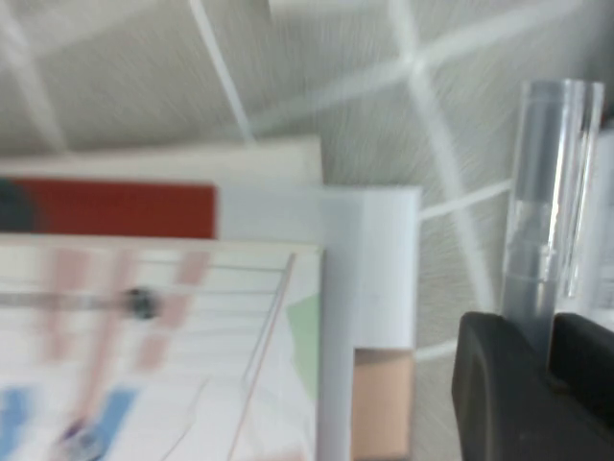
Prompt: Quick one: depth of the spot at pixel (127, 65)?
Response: about 16 cm

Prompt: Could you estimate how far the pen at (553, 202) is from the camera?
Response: about 11 cm

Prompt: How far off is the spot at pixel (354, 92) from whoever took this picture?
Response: about 16 cm

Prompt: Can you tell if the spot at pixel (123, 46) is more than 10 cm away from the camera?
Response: yes

